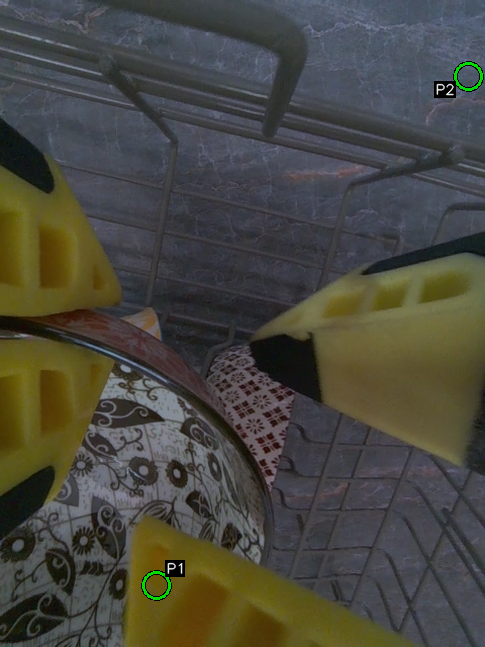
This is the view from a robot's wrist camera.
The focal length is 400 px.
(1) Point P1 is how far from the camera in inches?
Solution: 2.5
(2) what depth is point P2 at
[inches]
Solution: 9.9
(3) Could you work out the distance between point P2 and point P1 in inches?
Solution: 12.6
